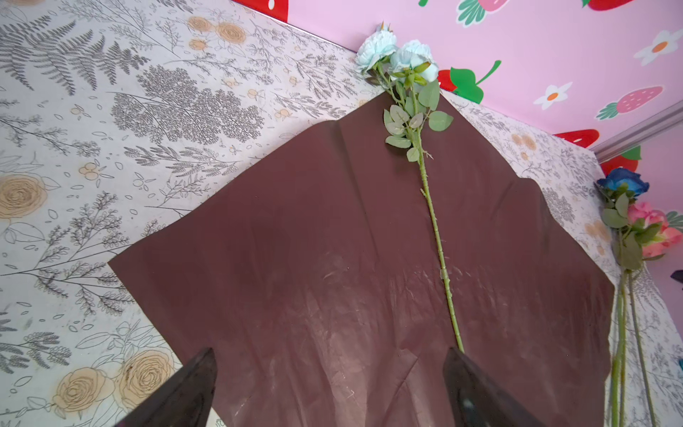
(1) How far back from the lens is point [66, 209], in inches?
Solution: 8.2 inches
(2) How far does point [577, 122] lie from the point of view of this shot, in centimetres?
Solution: 57.5 centimetres
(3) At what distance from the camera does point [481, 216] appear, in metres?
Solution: 0.382 metres
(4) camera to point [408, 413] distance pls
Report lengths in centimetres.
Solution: 24.3 centimetres
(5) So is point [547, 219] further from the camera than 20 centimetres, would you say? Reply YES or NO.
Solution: YES
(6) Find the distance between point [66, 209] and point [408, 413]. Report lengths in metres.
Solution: 0.369 metres
